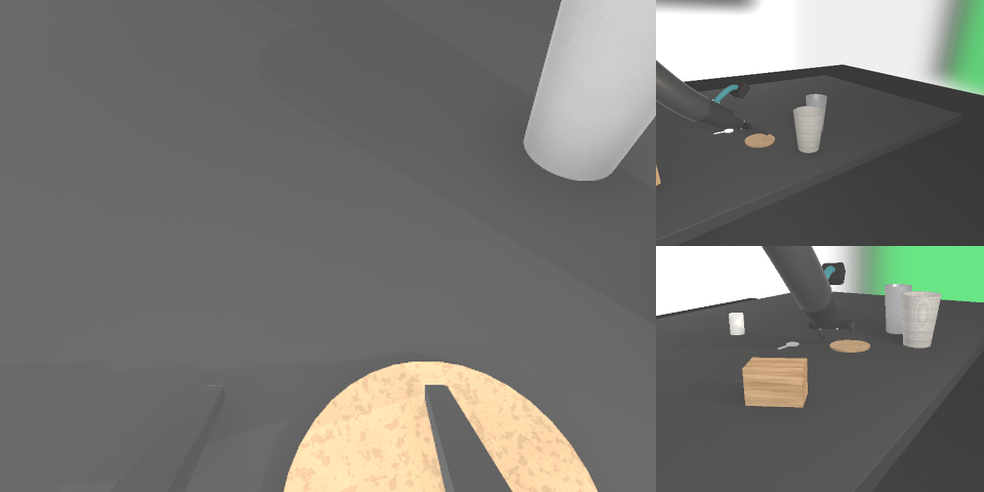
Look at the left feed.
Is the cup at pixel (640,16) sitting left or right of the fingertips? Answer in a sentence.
From the hand's current position, the cup at pixel (640,16) is to the right.
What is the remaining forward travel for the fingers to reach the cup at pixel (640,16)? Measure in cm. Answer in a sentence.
The forward distance from the fingertips along the approach axis to the cup at pixel (640,16) is 4.4cm.
